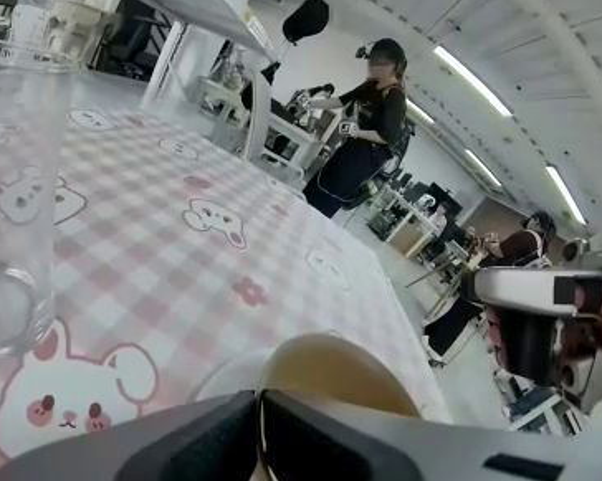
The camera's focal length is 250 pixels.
Between pixel (x=422, y=207) and the bowl @ (x=336, y=367), the one more in the foreground is the bowl @ (x=336, y=367).
Pixel (x=114, y=199) appears at a camera distance of eight inches.
The range from the camera to pixel (x=81, y=116) is twelve inches.
Measured from the camera, the farther of pixel (x=156, y=86) and pixel (x=114, y=351) is pixel (x=156, y=86).
Pixel (x=217, y=290) lies at roughly eight inches from the camera.
